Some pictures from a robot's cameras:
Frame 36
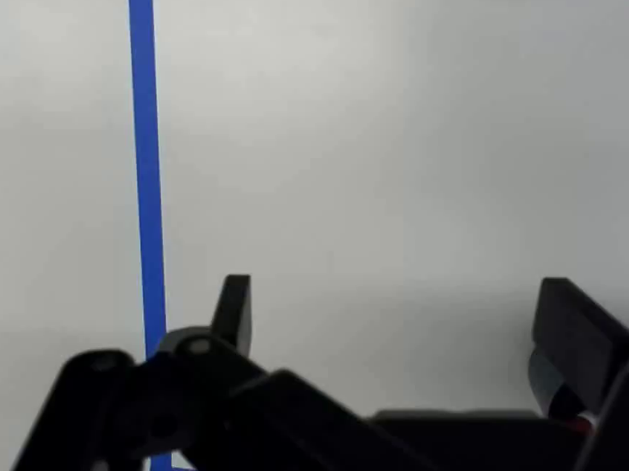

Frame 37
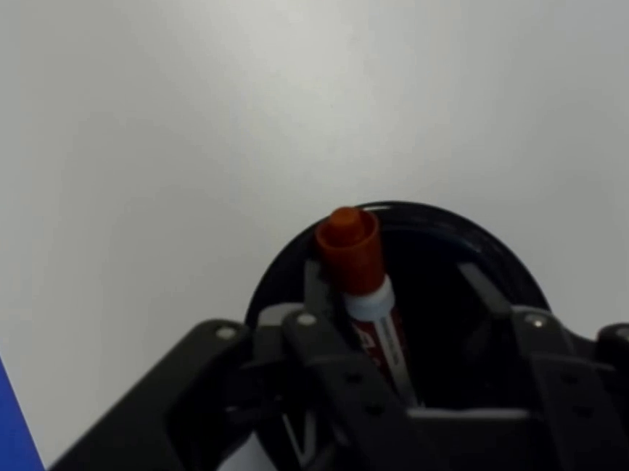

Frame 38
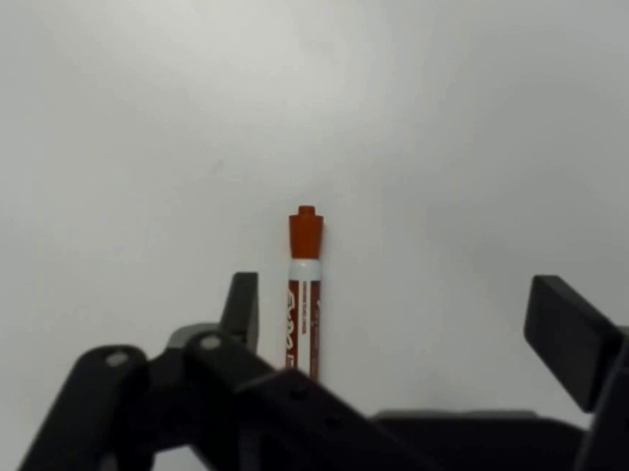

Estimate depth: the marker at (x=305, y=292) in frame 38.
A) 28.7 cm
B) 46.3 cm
A

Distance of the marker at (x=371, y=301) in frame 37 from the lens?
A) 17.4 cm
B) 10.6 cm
A

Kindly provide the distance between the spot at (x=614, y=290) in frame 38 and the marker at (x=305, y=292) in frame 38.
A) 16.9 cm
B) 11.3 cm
A

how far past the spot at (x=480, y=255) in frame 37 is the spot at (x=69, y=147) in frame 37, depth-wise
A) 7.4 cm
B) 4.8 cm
A

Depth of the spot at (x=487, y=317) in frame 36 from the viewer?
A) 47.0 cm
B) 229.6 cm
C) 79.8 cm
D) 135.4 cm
A

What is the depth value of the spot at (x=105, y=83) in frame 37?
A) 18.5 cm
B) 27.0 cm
B

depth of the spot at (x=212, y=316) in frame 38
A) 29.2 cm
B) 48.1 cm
A

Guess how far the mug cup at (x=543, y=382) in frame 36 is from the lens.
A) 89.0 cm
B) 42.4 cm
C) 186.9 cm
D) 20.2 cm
B

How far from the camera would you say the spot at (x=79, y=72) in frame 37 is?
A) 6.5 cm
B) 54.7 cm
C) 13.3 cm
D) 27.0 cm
D

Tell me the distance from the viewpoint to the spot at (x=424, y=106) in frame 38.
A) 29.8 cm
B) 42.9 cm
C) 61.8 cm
A

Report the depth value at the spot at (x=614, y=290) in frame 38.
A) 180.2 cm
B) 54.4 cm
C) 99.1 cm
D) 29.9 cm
D

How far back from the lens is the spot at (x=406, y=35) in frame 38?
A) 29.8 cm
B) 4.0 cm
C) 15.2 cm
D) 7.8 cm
A

